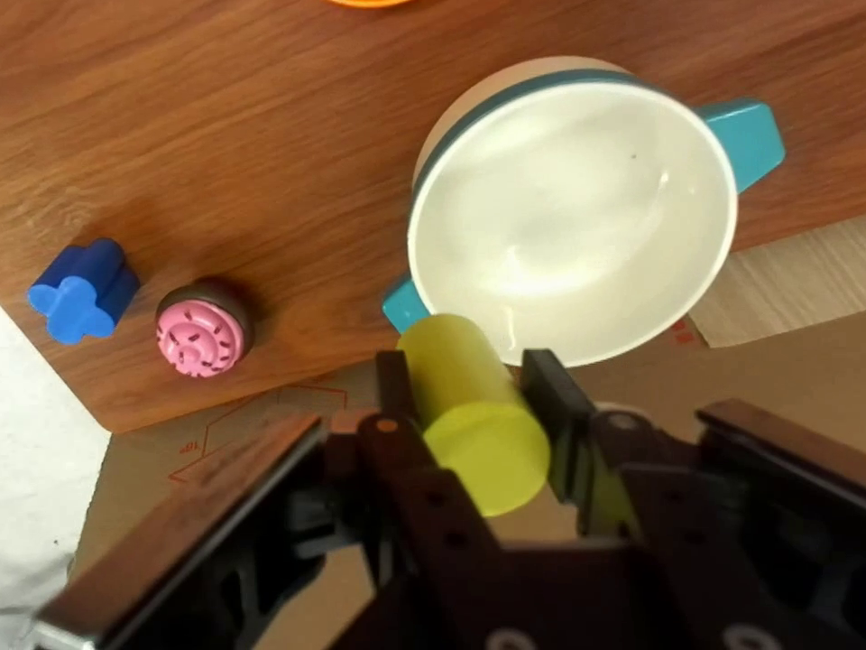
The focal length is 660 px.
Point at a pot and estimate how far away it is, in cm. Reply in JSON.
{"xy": [572, 208], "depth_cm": 31.5}
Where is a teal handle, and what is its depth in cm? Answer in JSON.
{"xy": [401, 305], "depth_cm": 28.4}
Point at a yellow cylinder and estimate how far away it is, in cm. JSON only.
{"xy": [474, 423], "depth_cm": 13.4}
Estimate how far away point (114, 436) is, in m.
0.456
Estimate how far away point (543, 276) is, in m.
0.328
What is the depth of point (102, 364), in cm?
39.6
